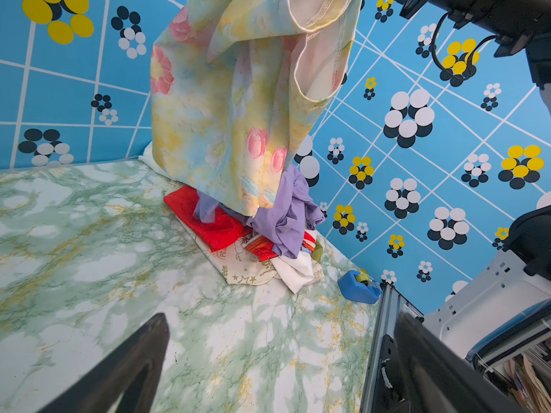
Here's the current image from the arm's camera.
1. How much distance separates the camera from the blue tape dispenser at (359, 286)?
0.619 metres
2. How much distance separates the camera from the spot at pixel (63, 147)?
0.494 metres
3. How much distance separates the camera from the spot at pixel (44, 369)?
0.281 metres
